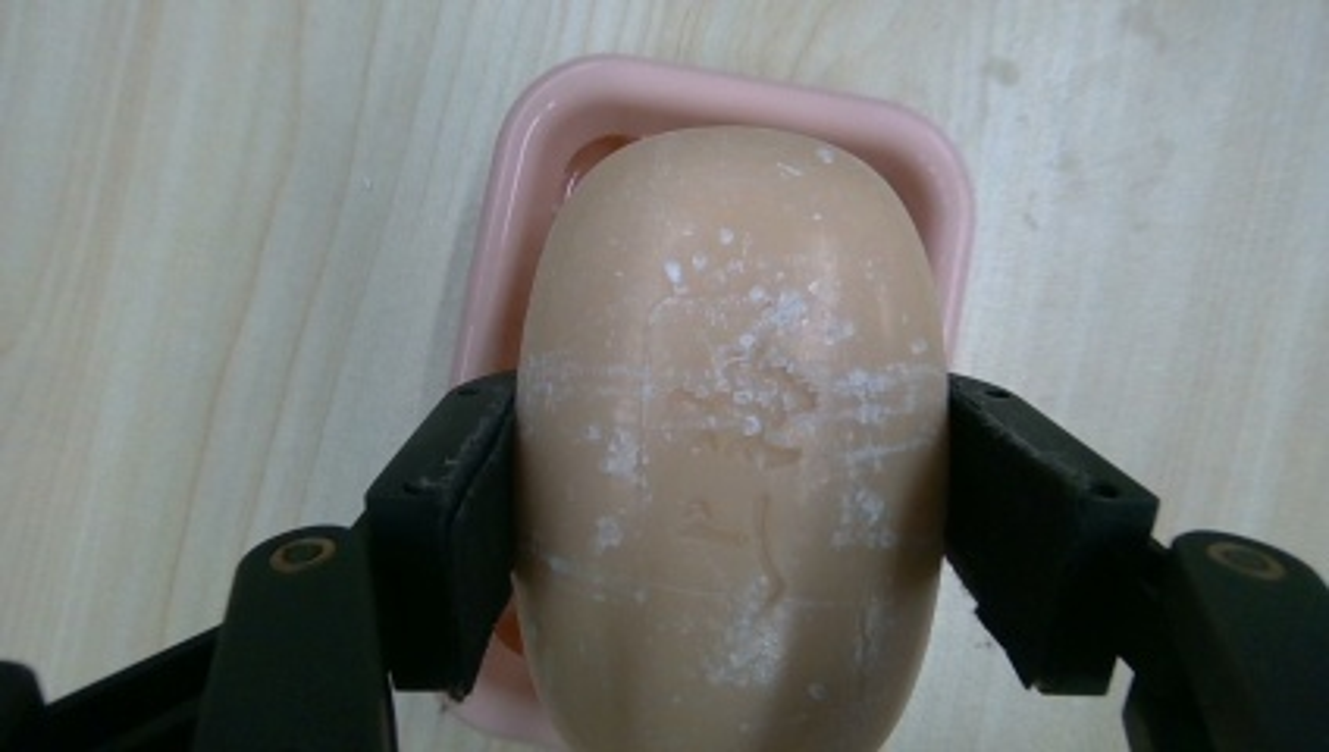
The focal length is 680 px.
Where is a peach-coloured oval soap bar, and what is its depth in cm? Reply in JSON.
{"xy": [731, 374], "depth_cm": 7.5}
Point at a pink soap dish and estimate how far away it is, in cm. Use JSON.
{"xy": [606, 101], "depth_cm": 12.3}
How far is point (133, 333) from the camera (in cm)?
15.3
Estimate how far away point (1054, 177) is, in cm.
14.8
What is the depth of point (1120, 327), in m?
0.148
